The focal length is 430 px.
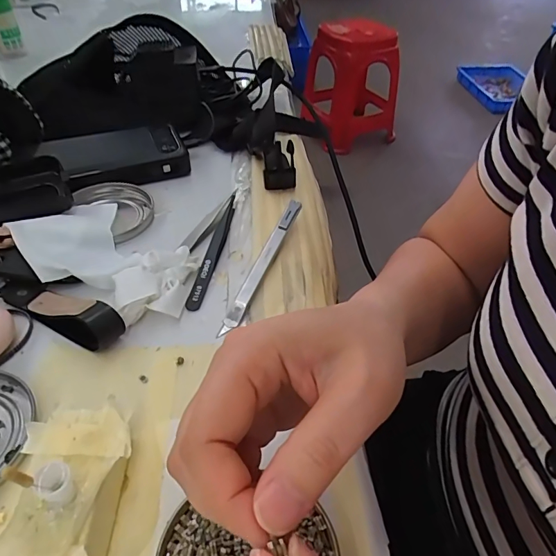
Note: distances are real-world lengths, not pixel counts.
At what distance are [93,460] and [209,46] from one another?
2.769 ft

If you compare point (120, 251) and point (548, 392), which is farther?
point (120, 251)

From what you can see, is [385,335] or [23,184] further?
[23,184]

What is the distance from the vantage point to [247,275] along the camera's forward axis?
0.325 meters

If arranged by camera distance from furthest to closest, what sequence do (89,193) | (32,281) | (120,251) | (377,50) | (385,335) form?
1. (377,50)
2. (89,193)
3. (120,251)
4. (32,281)
5. (385,335)

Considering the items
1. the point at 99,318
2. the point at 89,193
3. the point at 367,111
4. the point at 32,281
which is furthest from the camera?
the point at 367,111

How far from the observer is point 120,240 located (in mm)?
357

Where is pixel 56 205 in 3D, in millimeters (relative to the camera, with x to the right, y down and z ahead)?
(-189, -62, 370)

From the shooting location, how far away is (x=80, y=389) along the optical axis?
258mm

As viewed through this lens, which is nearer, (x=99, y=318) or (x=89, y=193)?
(x=99, y=318)

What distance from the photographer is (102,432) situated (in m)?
0.206

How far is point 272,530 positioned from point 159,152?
36.1 centimetres

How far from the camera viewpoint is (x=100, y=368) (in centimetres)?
27.1

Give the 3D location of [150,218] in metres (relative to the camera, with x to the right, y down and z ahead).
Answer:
(-0.110, -0.051, 0.373)

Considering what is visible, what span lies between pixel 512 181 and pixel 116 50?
1.625ft

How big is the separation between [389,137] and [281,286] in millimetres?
2045

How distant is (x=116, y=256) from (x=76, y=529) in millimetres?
209

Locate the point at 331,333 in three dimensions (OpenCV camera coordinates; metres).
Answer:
(0.021, 0.022, 0.173)

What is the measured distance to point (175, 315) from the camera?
294mm

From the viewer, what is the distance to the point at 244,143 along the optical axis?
469 millimetres

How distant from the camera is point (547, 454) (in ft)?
0.640

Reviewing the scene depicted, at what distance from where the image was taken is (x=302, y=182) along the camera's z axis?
408 mm
